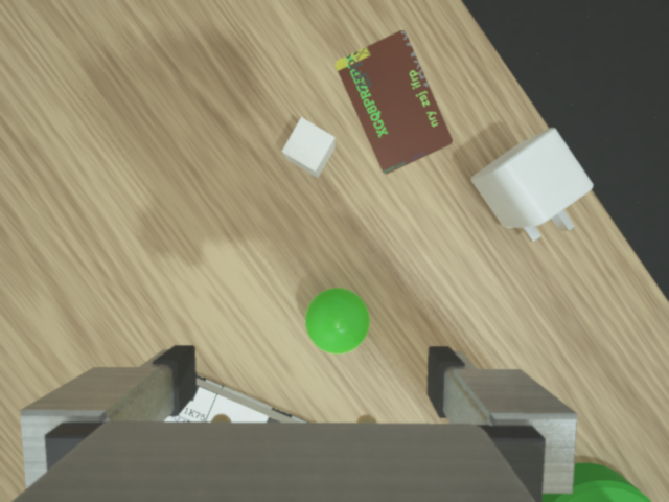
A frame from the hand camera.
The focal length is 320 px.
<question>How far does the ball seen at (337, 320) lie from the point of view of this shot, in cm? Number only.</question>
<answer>18.9</answer>
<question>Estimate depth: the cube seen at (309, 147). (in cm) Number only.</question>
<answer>20.1</answer>
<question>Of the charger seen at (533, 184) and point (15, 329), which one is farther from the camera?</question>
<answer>point (15, 329)</answer>
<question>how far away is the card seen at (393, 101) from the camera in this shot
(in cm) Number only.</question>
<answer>22.3</answer>
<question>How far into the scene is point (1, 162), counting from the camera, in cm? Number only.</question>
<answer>22.8</answer>
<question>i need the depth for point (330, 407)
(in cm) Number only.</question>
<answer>23.6</answer>
